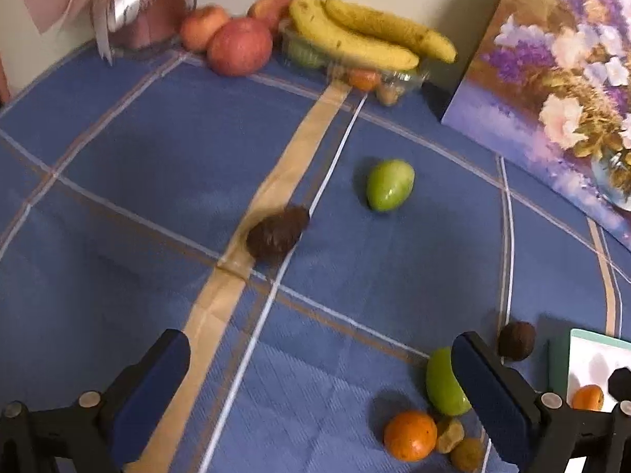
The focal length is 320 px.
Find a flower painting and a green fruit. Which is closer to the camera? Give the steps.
Flower painting: at (568, 118), depth ≈ 29.3 cm
Green fruit: at (389, 186), depth ≈ 24.8 cm
Depths: 24.8 < 29.3
Closer to the camera: green fruit
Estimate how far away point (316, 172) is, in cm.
27.3
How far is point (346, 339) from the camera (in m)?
0.207
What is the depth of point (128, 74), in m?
0.298
